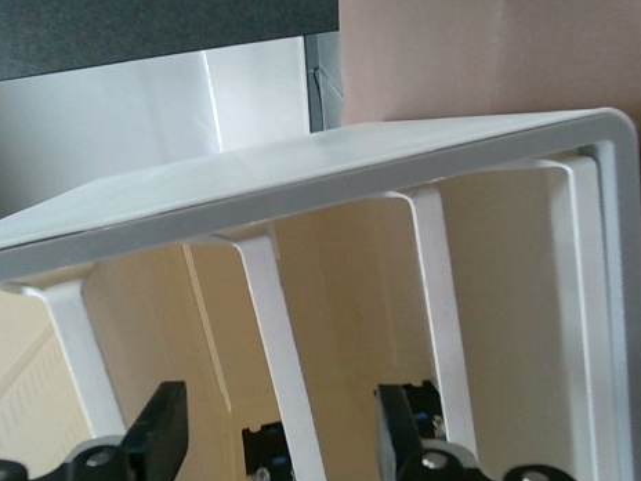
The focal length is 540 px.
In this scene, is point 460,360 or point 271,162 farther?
point 271,162

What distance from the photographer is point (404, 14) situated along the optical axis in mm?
425

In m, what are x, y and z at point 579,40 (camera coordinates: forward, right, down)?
(0.240, 0.117, -0.091)

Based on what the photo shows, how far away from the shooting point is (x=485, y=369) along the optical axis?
33.0 cm

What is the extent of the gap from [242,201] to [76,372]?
3.22 inches

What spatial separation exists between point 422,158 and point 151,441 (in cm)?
12.7

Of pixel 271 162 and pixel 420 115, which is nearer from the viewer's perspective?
pixel 271 162

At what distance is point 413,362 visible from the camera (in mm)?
257

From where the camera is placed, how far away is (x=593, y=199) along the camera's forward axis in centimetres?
21.9

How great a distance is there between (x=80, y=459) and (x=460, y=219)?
21.3cm

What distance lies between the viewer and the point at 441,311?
0.218 m

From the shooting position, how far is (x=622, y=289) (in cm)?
22.4

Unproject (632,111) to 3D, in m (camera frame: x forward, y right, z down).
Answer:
(0.220, 0.129, -0.053)

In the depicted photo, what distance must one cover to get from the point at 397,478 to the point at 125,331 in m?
0.146

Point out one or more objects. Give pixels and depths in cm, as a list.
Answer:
- cabinet (279, 185): 18.6 cm

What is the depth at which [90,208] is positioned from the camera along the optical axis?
9.36 inches

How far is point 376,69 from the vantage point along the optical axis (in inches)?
20.47
